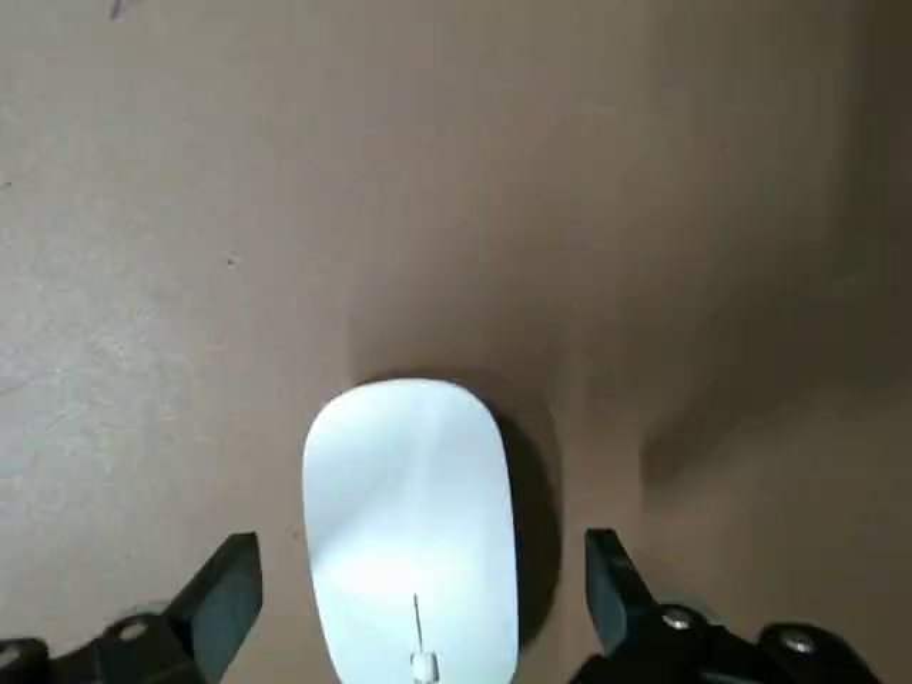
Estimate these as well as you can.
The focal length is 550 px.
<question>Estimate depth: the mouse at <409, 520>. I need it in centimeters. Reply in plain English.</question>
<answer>15.2 centimetres.</answer>
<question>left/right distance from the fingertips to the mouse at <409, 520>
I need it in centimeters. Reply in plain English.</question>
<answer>0.5 centimetres to the left to line up with the mouse at <409, 520>.</answer>
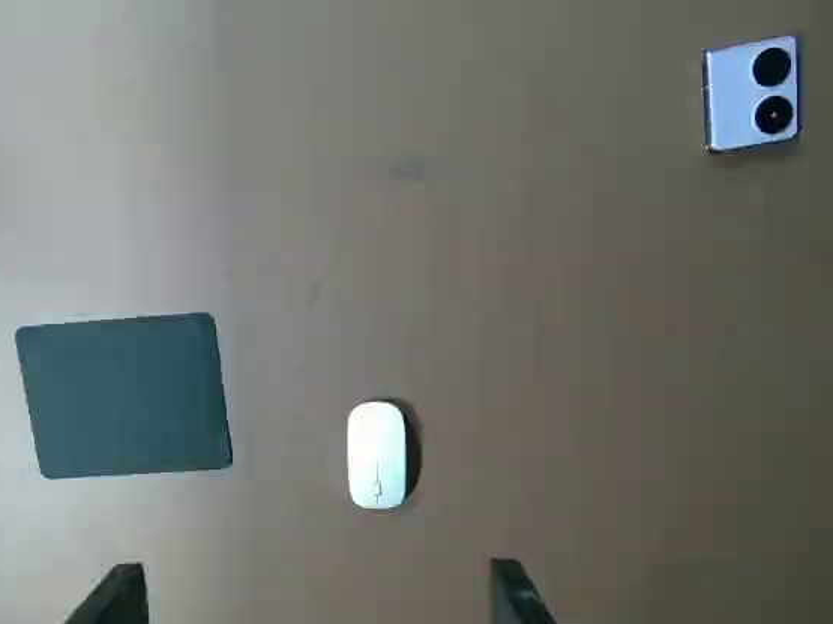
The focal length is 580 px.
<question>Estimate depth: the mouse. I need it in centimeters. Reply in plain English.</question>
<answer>57.9 centimetres.</answer>
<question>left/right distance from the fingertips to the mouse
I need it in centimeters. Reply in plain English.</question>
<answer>3.1 centimetres to the right to line up with the mouse.</answer>
